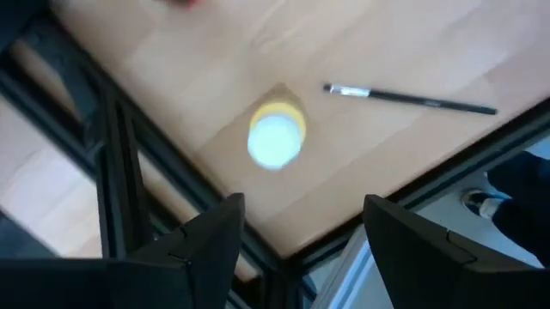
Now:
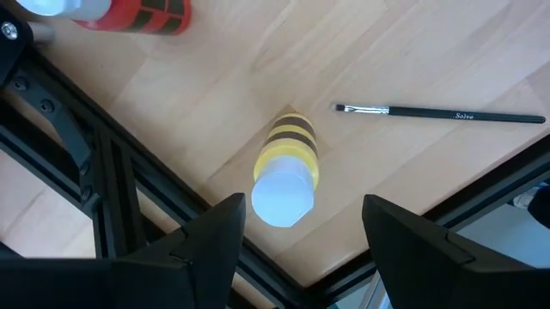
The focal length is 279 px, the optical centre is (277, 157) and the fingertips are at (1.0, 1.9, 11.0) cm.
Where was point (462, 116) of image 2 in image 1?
[431, 103]
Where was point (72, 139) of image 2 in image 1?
[80, 94]
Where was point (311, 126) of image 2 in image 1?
[300, 104]
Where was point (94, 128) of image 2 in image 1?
[101, 87]
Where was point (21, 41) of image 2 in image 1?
[36, 0]
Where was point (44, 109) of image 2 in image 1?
[55, 63]
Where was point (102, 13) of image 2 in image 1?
out of view
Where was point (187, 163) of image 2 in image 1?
[184, 130]
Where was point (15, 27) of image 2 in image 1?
out of view
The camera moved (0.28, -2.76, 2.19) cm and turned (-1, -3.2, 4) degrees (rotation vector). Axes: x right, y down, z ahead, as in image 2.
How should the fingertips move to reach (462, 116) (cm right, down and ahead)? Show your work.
Match in image 1: (431, 103)
Lens distortion: small
Corrected for the turn = (431, 103) rotated by (1, 3.2, -4) degrees = (448, 84)
Parallax in y = 84 - 116 = -32 px
Pixels from centre = 84 - 157 = -73 px
Depth = (focal length * move down - pixels from centre * move ahead) / parallax = (279 * (-2.76) - (-73) * 2.19) / (-32) = (-770.04 - (-159.87)) / (-32) = -610.17 / (-32) = 19.1 cm
Right of the camera = (x - centre x) * depth / focal length = (462 - 277) * 19.1 / 279 = 12.7 cm
Down from the camera = (y - centre y) * depth / focal length = (116 - 157) * 19.1 / 279 = -2.8 cm
Offset = (right, down, depth) - fingertips = (12.7, -2.8, 19.1) - (1.0, 1.9, 11.0) = (11.7, -4.7, 8.1) cm
If I closed now, would that point be between the fingertips? no
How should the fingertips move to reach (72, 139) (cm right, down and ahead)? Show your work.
Match in image 1: (80, 94)
Lens distortion: small
Corrected for the turn = (80, 94) rotated by (1, 3.2, -4) degrees = (98, 104)
Parallax in y = 104 - 139 = -35 px
Pixels from centre = 104 - 157 = -53 px
Depth = (focal length * move down - pixels from centre * move ahead) / parallax = (279 * (-2.76) - (-53) * 2.19) / (-35) = (-770.04 - (-116.07)) / (-35) = -653.97 / (-35) = 18.7 cm
Right of the camera ≈ -13.9 cm
Down from the camera ≈ -1.2 cm
Offset = (right, down, depth) - fingertips = (-13.9, -1.2, 18.7) - (1.0, 1.9, 11.0) = (-14.9, -3.1, 7.7) cm
If I closed now, would that point be between the fingertips? no
